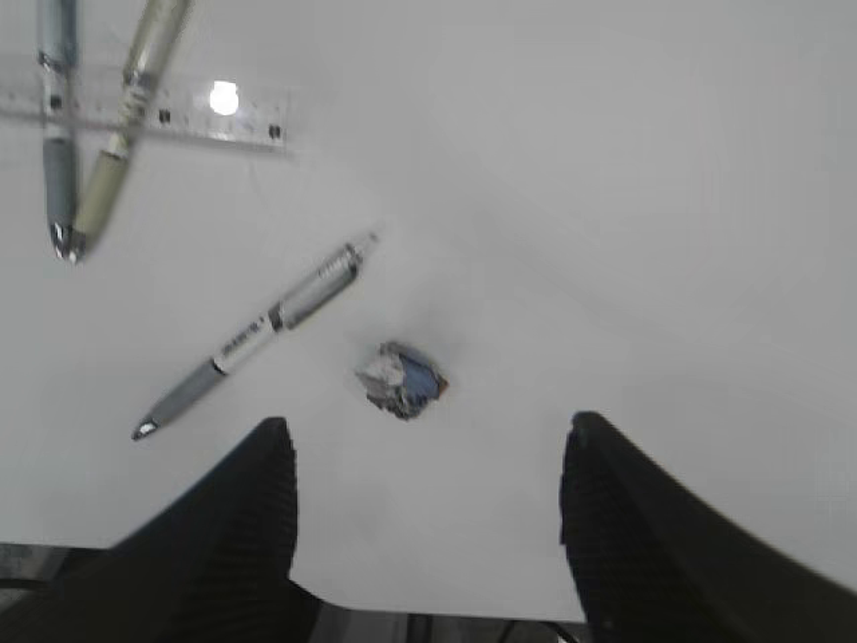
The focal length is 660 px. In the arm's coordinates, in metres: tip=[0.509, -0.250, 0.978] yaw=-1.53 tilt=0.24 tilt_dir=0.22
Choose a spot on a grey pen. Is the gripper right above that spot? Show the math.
Grey pen: at (338, 273)
Spot straight below the gripper: (434, 271)
Gap right in the picture ~ -0.044 m
Gap up in the picture ~ 0.000 m
Picture right, in the arm's axes = (cos(yaw), sin(yaw)) = (cos(-1.53), sin(-1.53)) = (0.041, -0.999)
Picture up, in the arm's axes = (-sin(yaw), cos(yaw)) = (0.999, 0.041)
Move = gap right * picture right + gap up * picture up = -0.044 * (0.041, -0.999) + 0.000 * (0.999, 0.041) = (-0.002, 0.044) m
Goal = tip + move = (0.509, -0.250) + (-0.002, 0.044) = (0.507, -0.206) m
Length of the move = sqrt((-0.002)**2 + 0.044**2) = 0.044 m
Lined up (within 0.02 m)? 0.044 >= 0.02, so no
